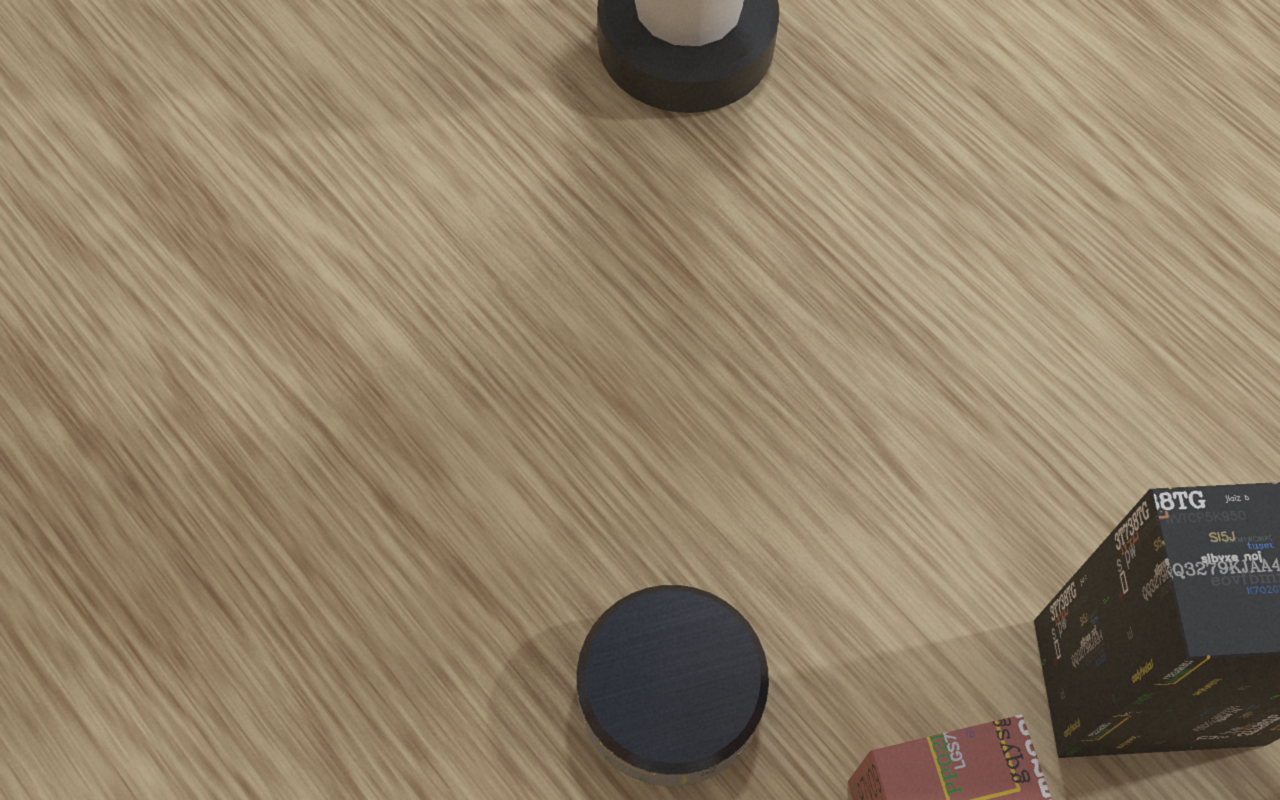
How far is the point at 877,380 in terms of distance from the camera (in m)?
0.754

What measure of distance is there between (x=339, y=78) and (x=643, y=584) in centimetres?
33.8

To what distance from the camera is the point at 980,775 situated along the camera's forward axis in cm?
60.4

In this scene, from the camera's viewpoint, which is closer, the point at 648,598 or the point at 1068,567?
the point at 648,598

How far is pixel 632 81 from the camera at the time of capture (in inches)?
31.83

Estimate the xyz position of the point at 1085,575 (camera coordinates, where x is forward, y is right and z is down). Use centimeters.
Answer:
(62.5, 18.7, 7.4)

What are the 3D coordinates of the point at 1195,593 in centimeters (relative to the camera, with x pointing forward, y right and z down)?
(53.2, 19.9, 6.9)

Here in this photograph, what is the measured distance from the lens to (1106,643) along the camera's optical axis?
603 mm

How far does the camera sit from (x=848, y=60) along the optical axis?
0.839 meters

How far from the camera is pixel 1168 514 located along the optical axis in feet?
1.786

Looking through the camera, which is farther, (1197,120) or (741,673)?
(1197,120)

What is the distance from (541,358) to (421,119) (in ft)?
0.532

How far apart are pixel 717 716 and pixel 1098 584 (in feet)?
0.557

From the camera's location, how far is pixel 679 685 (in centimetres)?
65.0

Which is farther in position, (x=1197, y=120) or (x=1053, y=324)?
(x=1197, y=120)

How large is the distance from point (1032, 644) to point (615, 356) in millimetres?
247

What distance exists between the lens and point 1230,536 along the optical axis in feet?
1.775
